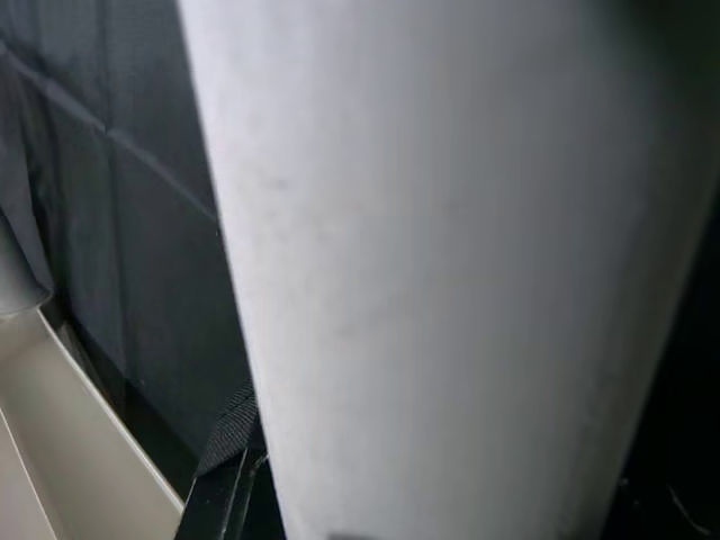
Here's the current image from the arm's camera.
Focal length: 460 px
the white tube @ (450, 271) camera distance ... 6.7 cm
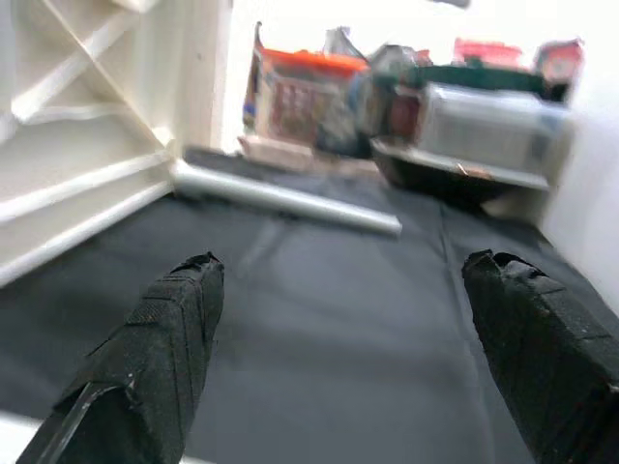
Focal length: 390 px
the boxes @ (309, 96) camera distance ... 119.6 cm
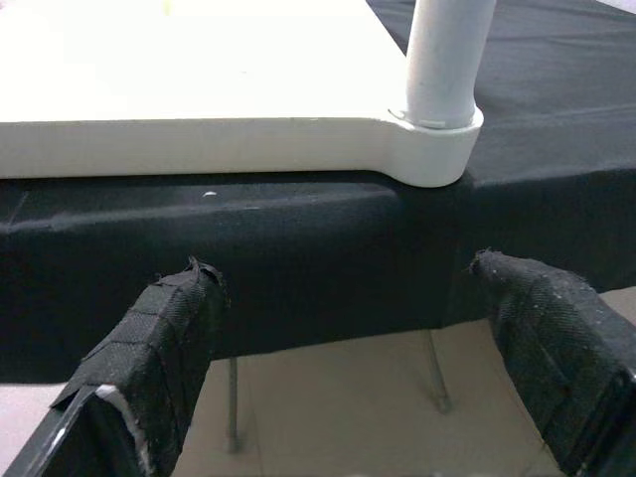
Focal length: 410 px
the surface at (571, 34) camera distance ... 46.8 cm
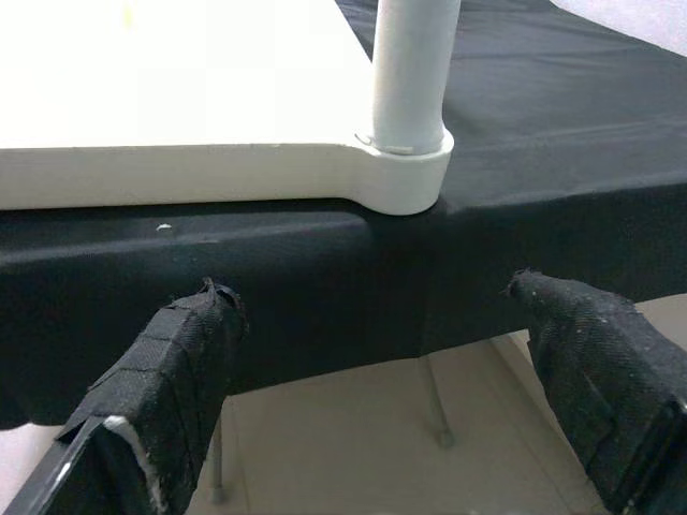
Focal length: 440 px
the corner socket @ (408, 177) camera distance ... 19.9 cm
